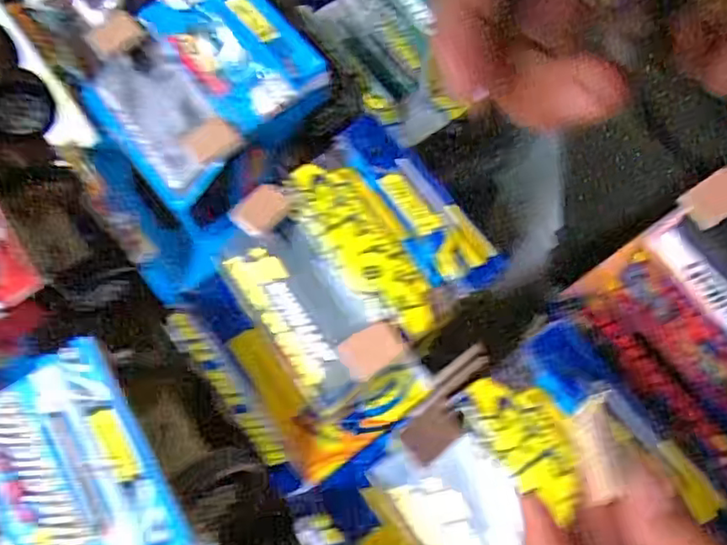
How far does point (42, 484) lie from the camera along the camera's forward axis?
25.6 centimetres

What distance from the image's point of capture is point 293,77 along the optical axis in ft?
1.02

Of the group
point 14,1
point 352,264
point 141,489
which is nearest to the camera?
point 141,489

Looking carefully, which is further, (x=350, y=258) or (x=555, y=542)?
(x=350, y=258)

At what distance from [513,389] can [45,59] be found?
34.6cm

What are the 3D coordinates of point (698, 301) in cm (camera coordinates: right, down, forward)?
(16.2, 1.4, 30.3)

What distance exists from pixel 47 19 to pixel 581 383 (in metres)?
0.40

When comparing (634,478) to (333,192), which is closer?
(634,478)

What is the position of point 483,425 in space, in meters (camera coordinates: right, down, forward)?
(0.050, 0.064, 0.262)

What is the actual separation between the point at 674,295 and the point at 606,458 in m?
0.17

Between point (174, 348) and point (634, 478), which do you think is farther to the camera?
point (174, 348)

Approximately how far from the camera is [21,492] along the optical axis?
0.25 meters

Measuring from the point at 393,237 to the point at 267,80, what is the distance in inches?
4.12

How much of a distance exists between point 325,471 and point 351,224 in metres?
0.14

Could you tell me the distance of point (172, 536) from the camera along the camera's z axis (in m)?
0.24

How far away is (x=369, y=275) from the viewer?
285 millimetres

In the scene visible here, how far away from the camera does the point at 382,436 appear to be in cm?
34.1

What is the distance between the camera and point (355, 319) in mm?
279

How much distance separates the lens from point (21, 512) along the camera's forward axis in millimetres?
251

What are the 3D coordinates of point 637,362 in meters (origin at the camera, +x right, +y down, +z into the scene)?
(0.138, 0.046, 0.316)

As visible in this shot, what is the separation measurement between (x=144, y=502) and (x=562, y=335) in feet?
0.60

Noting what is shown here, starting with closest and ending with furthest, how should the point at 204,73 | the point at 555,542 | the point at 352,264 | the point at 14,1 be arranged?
1. the point at 555,542
2. the point at 352,264
3. the point at 204,73
4. the point at 14,1

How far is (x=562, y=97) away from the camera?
14.6 cm
